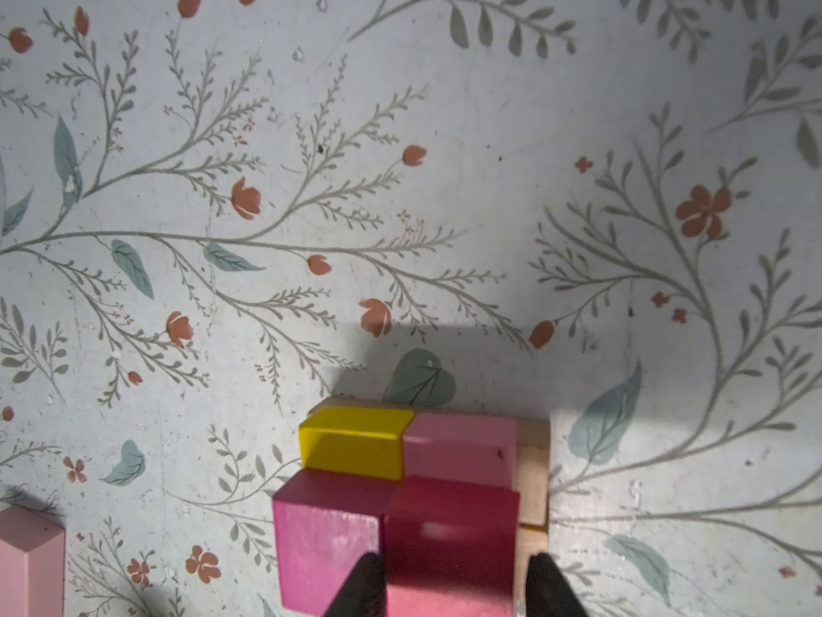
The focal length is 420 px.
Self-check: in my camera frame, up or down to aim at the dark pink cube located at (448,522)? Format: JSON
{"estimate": "up"}

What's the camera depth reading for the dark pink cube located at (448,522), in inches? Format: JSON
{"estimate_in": 3.7}

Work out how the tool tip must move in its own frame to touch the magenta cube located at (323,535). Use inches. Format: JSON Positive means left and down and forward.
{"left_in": 1.2, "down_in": -0.1, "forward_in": 0.3}

